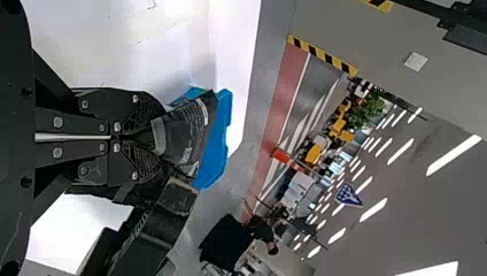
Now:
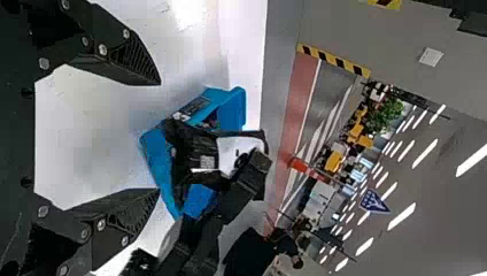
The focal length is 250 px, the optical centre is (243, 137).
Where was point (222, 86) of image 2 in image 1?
[208, 86]
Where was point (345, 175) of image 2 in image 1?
[324, 167]
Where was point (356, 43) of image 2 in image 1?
[346, 40]
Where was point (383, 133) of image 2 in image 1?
[363, 129]
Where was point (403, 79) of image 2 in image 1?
[389, 83]
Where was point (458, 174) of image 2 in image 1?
[429, 173]
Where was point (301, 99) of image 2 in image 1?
[288, 91]
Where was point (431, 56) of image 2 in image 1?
[416, 61]
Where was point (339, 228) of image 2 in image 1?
[314, 217]
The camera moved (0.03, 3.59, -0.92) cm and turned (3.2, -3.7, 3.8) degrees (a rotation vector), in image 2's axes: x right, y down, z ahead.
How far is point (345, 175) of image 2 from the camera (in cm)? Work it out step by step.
Same point in image 1: (324, 167)
Lens distortion: small
Without the rotation = (324, 167) rotated by (-3.2, 3.7, -3.8) degrees = (345, 176)
Shift in y = 176 - 175 = 1 px, too small to triangulate
Depth ≈ 901.1 cm
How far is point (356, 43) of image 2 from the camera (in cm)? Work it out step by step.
Same point in image 1: (346, 40)
Lens distortion: small
Without the rotation = (346, 40) rotated by (-3.2, 3.7, -3.8) degrees = (357, 46)
Shift in y = 46 - 43 = 3 px, too small to triangulate
Depth ≈ 225.0 cm
